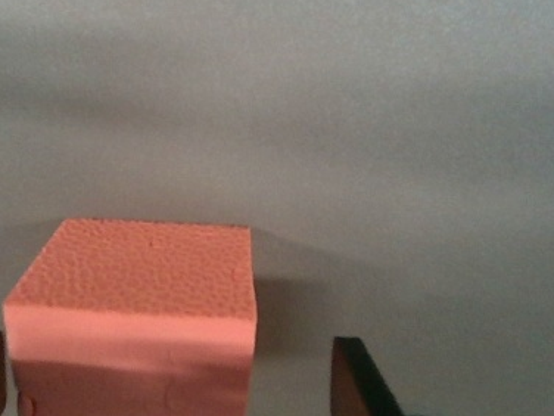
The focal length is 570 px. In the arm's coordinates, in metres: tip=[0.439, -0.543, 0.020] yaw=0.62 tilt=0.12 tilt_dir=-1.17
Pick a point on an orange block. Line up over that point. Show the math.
Orange block: at (130, 320)
Going straight down, the gripper lands at: (169, 370)
Offset right in the picture ≈ -0.004 m
Offset up in the picture ≈ 0.035 m
Picture right, in the arm's axes = (cos(yaw), sin(yaw)) = (cos(0.62), sin(0.62)) = (0.814, 0.581)
Picture up, in the arm's axes = (-sin(yaw), cos(yaw)) = (-0.581, 0.814)
Move = offset right × picture right + offset up × picture up = -0.004 × (0.814, 0.581) + 0.035 × (-0.581, 0.814) = (-0.024, 0.026) m
Target = tip + move = (0.439, -0.543) + (-0.024, 0.026) = (0.415, -0.517) m
Distance to move = √((-0.024)² + 0.026²) = 0.035 m
Already lined up (within 0.02 m)? 0.035 ≥ 0.02, so no
